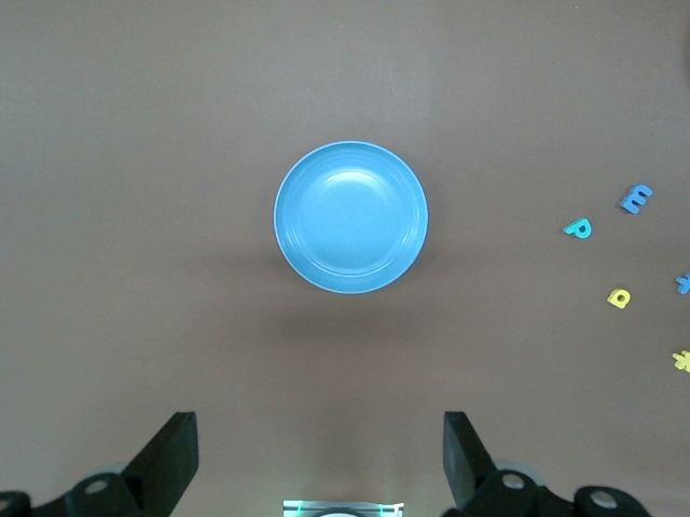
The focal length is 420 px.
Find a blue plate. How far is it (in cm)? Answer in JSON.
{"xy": [350, 215], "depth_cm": 55.5}
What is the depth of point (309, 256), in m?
0.563
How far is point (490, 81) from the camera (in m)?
0.523
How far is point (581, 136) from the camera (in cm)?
53.9
